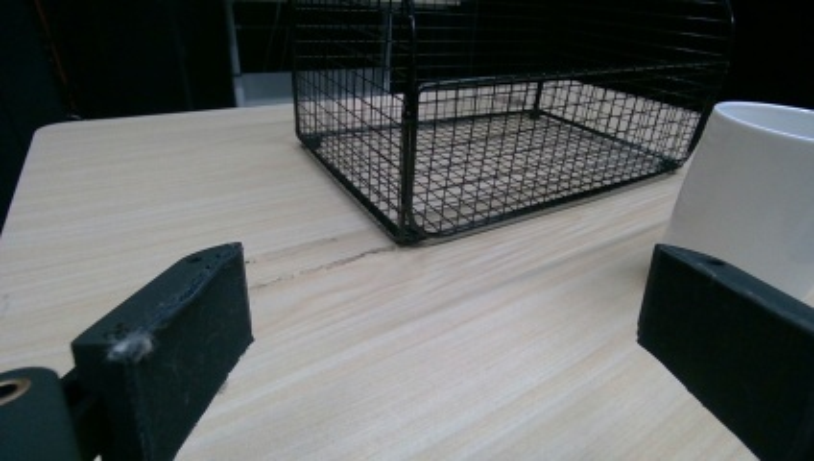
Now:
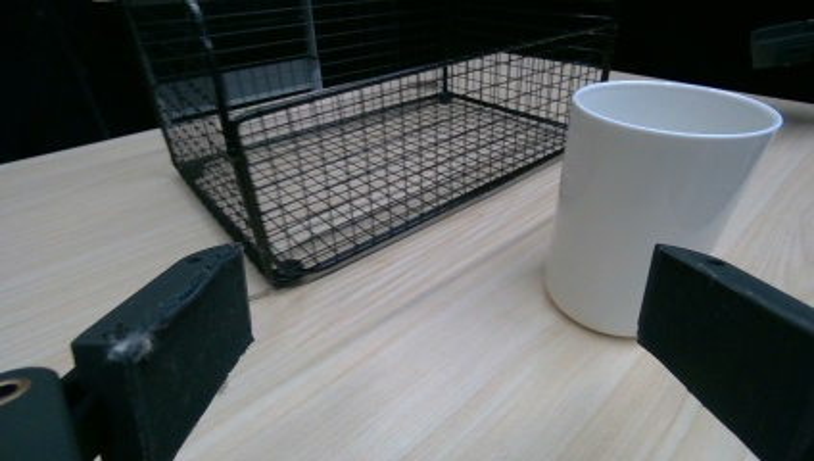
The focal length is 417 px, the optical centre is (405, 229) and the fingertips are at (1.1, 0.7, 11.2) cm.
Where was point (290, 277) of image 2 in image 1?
[418, 237]
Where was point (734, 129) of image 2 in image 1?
out of view
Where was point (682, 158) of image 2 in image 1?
out of view
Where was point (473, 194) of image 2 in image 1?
[572, 198]
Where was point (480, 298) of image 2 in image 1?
[586, 283]
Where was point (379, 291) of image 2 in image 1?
[493, 262]
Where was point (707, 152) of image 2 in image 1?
out of view
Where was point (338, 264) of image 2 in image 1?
[455, 234]
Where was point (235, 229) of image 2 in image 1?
[359, 193]
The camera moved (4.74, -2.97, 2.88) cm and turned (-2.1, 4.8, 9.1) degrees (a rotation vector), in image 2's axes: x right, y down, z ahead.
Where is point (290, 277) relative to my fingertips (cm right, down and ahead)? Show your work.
Match in image 1: (418, 237)
Lens distortion: small
Without the rotation = (418, 237) rotated by (2.1, -4.8, -9.1) degrees = (383, 222)
Shift in x = 383 - 290 = 93 px
Pixels from centre = 383 - 405 = -22 px
Depth = (focal length * move right - pixels from centre * move ahead) / shift = (417 * 4.74 - (-22) * 2.88) / 93 = (1976.58 - (-63.36)) / 93 = 2039.94 / 93 = 21.9 cm
Right of the camera = (x - centre x) * depth / focal length = (290 - 405) * 21.9 / 417 = -6.0 cm
Down from the camera = (y - centre y) * depth / focal length = (277 - 229) * 21.9 / 417 = 2.5 cm
From the fingertips = (right, down, depth) - fingertips = (-6.0, 2.5, 21.9) - (1.1, 0.7, 11.2) = (-7.1, 1.8, 10.7) cm
If I closed now, would that point be between the fingertips? no
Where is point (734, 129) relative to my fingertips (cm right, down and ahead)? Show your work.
Match in image 1: out of view, so can't triangulate
Depth ≈ 17.2 cm
Right of the camera ≈ 13.8 cm
Down from the camera ≈ -4.2 cm
From the fingertips = (right, down, depth) - fingertips = (13.8, -4.2, 17.2) - (1.1, 0.7, 11.2) = (12.7, -4.9, 6.0) cm
If I closed now, would that point be between the fingertips? no
